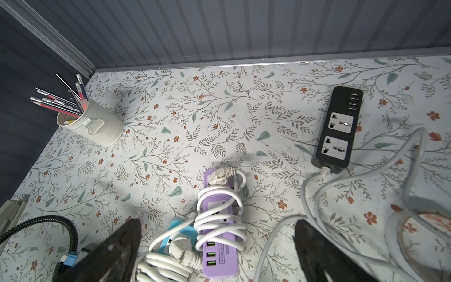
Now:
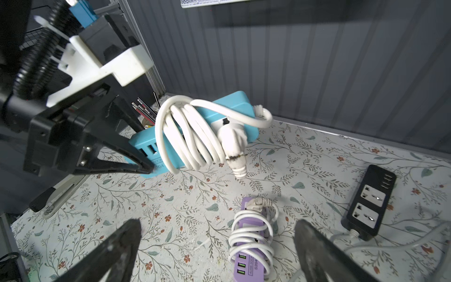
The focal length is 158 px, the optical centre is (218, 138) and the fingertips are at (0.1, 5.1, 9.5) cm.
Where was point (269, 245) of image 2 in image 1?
[239, 220]
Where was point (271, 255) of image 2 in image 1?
[244, 230]
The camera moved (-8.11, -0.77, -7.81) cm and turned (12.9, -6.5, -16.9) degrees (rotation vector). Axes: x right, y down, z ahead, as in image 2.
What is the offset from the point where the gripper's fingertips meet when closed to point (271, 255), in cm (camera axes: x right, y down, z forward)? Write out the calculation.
In image 1: (244, 230)
Lens distortion: small
Corrected for the turn = (244, 230) rotated by (-12.9, 6.5, 16.9) degrees = (229, 295)
Disparity in x = 229 - 271 = -42 px
Pixels from centre = 229 - 218 = 11 px
Depth = (focal length * move right - pixels from centre * move ahead) / disparity = (158 * (-8.11) - 11 * (-7.81)) / (-42) = (-1281.38 - (-85.91)) / (-42) = -1195.47 / (-42) = 28.5 cm
Right of the camera ~ 9.7 cm
Down from the camera ~ 19.7 cm
From the fingertips = (right, down, depth) - fingertips = (9.7, 19.7, 28.5) - (0.1, 5.1, 9.5) = (9.6, 14.6, 19.0) cm
Between the fingers? no
